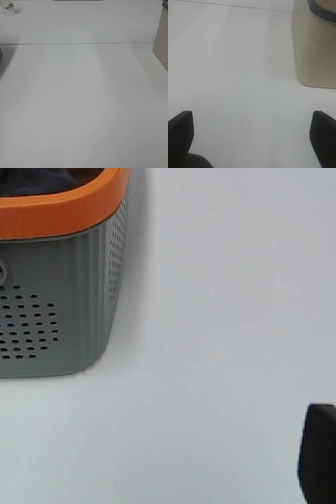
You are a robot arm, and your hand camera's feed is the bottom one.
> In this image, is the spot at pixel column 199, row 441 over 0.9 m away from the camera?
nope
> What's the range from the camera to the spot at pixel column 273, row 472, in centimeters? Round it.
39
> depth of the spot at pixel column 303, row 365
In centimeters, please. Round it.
46
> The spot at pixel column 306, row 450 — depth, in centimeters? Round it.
12
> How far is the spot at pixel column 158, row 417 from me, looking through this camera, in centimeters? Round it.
42
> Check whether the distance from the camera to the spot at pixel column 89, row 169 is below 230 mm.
nope
